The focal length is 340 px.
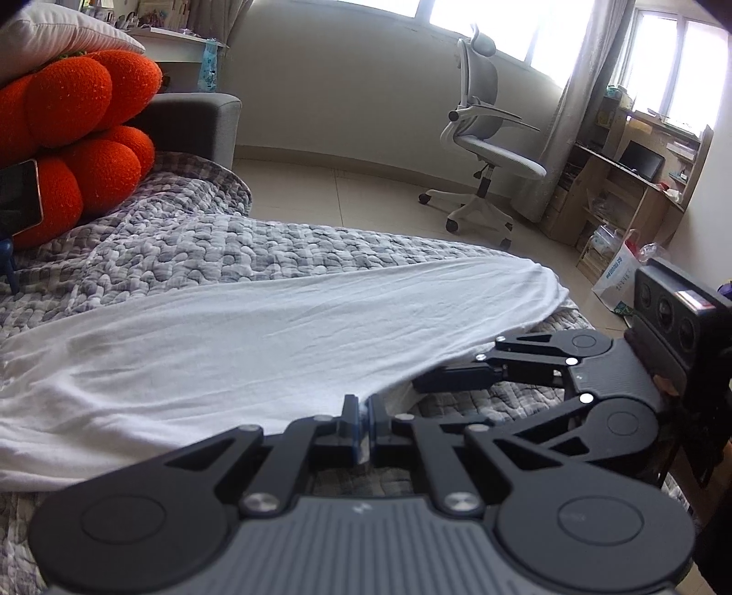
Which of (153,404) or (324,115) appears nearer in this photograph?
(153,404)

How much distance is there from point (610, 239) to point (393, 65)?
1588 mm

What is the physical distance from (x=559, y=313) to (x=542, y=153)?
204.8 cm

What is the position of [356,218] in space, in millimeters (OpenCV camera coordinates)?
(-16, -462, 1462)

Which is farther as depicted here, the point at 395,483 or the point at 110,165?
the point at 110,165

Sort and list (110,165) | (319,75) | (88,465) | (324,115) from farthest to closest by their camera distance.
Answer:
(324,115) > (319,75) > (110,165) > (88,465)

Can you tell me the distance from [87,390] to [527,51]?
2578 mm

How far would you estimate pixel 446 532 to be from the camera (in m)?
0.05

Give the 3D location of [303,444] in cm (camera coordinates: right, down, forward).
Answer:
(-1.6, 3.4, 9.1)

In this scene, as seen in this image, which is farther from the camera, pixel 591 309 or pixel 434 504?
pixel 591 309

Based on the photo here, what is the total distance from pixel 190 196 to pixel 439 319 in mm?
403

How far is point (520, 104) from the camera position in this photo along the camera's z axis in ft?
5.53

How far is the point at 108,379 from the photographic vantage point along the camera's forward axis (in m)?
0.17

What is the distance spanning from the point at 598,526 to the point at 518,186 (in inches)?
98.93

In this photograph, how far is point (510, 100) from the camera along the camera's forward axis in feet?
5.49

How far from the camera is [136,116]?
0.42 metres

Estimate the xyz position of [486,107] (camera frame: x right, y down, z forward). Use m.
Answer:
(0.558, -0.955, 1.225)

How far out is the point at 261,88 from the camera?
5.085 feet

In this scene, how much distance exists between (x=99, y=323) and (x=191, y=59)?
1509 mm

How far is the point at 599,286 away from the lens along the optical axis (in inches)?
59.14

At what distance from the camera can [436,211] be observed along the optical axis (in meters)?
1.77

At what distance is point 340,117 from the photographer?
174.8 cm

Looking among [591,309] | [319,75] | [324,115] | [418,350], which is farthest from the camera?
[324,115]
